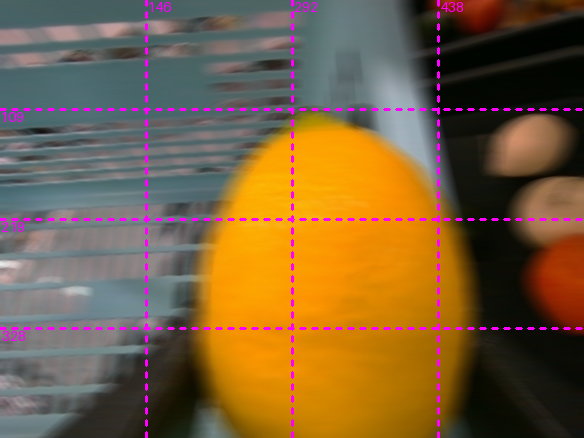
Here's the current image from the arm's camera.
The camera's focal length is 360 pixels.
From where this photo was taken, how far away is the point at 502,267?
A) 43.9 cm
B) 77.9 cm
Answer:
A)
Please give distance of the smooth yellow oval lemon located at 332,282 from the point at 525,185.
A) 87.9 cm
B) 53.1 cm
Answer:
B)
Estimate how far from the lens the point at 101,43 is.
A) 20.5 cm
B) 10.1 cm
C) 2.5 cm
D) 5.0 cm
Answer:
A)
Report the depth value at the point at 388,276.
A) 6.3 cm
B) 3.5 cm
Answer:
A)
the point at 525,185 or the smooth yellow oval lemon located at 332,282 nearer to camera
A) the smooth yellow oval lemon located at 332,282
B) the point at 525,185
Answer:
A)
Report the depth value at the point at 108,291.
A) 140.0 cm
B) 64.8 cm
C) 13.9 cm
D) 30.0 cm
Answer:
D)
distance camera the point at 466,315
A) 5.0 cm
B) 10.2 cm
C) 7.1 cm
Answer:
C)
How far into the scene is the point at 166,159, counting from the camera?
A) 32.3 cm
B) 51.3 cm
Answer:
A)
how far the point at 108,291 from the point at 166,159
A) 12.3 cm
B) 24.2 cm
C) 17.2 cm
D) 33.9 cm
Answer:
A)
